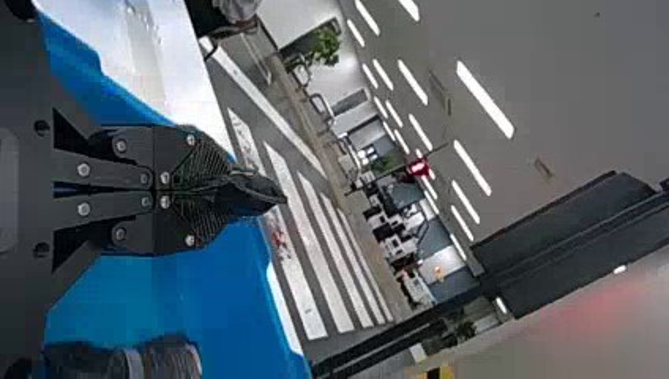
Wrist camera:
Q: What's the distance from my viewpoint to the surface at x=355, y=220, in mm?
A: around 7293mm
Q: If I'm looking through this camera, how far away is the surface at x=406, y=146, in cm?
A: around 791.7cm
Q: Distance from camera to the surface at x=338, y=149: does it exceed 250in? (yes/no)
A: yes
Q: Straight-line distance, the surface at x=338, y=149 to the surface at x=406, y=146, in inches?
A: around 61.7in
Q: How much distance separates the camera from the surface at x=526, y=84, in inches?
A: around 135.5in
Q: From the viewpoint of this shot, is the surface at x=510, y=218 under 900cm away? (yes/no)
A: yes
